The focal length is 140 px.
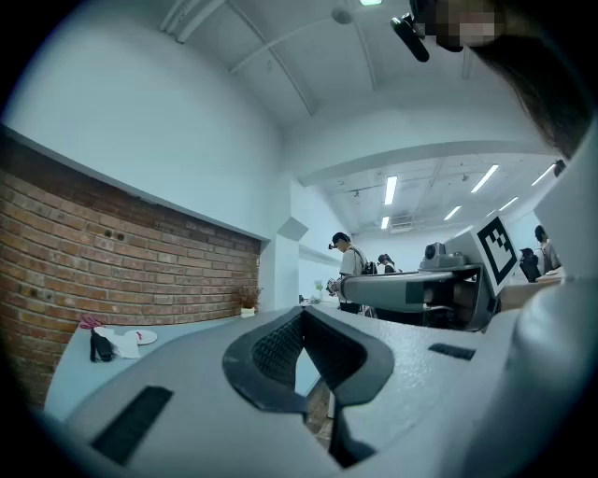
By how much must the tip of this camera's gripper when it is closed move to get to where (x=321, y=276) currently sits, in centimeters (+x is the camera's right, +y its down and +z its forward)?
(44.0, 75.9, 274.4)

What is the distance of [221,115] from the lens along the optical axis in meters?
0.88

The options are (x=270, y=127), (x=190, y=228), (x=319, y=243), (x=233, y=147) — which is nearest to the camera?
(x=190, y=228)

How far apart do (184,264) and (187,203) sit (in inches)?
14.69

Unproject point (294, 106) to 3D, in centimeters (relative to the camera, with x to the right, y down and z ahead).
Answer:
(-7.5, -177.5, 149.8)

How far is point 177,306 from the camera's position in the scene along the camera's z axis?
62.8 cm

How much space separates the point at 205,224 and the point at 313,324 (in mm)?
1061

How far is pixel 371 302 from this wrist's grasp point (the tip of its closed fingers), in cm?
5.6

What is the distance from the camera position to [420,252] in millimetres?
4551

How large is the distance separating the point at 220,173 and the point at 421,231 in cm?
673.8

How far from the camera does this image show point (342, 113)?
143.8 cm

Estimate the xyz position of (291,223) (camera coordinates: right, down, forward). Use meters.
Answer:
(-0.081, -0.139, 1.358)

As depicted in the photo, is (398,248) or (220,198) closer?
(220,198)

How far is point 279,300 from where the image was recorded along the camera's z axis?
47.66 inches

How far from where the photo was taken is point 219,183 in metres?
0.88

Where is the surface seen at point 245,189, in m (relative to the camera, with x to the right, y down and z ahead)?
(-0.460, -0.410, 1.102)

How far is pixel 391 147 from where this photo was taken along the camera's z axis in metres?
1.07

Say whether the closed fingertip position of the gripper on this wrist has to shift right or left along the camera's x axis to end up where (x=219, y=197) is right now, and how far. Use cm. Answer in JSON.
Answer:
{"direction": "left", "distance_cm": 56.5}

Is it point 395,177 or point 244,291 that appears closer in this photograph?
point 244,291

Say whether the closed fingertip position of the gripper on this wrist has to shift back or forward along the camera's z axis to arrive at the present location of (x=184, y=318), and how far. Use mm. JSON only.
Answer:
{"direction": "forward", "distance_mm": 537}

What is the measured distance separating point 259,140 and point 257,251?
1189mm

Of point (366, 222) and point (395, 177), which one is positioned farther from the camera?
point (366, 222)

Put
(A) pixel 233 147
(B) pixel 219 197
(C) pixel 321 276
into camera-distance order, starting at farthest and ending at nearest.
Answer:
(C) pixel 321 276
(A) pixel 233 147
(B) pixel 219 197

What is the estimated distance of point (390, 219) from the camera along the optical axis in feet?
16.01

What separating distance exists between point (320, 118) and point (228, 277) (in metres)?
2.21

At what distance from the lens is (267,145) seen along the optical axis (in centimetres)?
145.2

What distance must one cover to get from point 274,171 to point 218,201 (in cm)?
87.4
